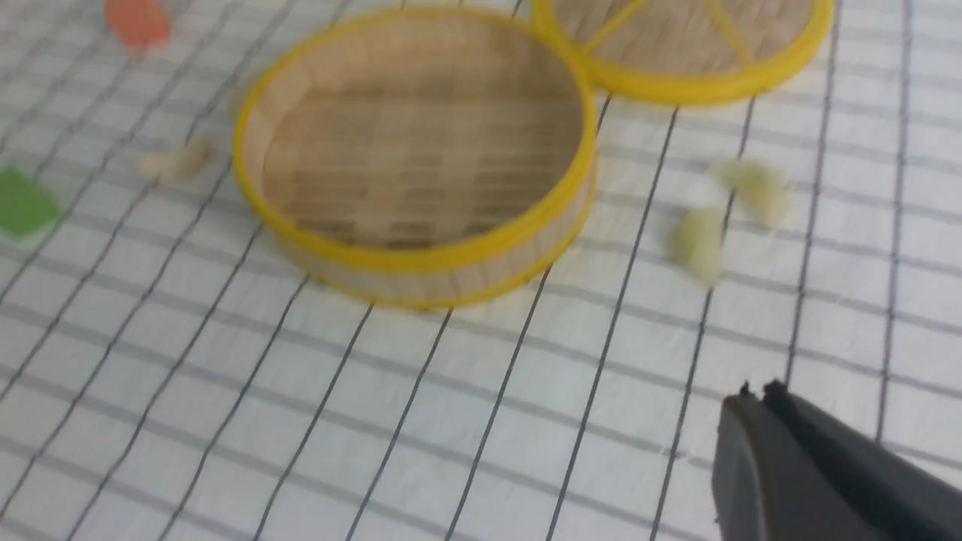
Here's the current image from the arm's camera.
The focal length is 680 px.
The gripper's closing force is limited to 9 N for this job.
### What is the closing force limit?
The closing force limit is 9 N.

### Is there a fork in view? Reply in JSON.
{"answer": "no"}

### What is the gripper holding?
Nothing

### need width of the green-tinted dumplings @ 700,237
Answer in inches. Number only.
1.3

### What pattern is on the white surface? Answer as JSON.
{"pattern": "grid of dark lines"}

